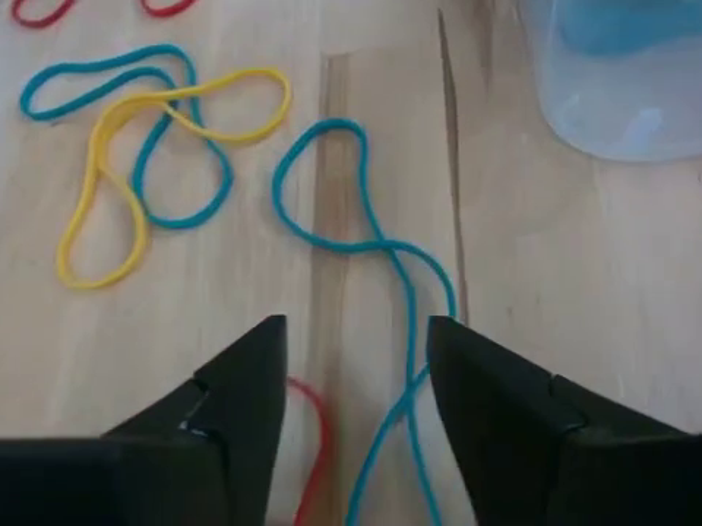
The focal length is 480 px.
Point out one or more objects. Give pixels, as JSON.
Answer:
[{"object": "blue band", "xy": [361, 219]}]

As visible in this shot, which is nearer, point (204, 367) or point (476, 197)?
point (204, 367)

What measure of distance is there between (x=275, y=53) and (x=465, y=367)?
14.8cm

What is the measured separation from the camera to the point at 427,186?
0.150 metres

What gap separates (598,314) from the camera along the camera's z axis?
0.127m

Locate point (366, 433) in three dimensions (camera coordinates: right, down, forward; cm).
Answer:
(0.4, 4.5, 12.7)

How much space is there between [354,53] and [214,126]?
5.9cm

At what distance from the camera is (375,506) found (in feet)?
0.394

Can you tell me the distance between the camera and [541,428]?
2.62 inches

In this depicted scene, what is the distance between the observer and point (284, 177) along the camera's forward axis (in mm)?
161

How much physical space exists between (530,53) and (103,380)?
0.175m

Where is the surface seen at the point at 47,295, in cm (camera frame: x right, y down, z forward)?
(-10.9, 1.2, 16.3)

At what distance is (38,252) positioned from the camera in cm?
17.1

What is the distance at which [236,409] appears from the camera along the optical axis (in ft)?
0.208

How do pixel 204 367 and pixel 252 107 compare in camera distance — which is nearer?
pixel 204 367

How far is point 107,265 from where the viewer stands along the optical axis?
162 millimetres

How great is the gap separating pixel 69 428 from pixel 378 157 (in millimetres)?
131
